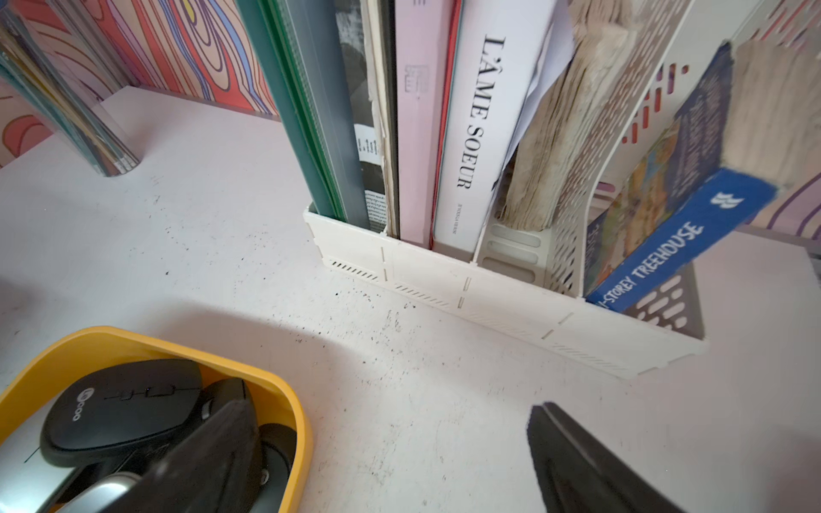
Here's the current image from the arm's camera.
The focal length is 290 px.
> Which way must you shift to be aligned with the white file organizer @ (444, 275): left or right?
Right.
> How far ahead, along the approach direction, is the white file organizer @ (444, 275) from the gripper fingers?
0.169 metres.
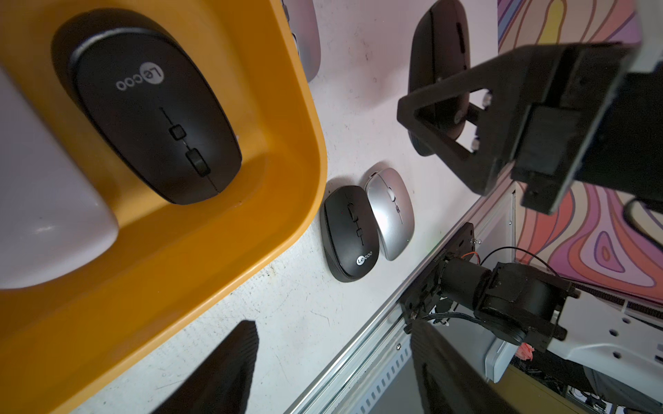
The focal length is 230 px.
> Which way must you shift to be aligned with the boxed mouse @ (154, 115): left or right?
Left.
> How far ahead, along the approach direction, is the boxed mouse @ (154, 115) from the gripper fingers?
0.061 metres.
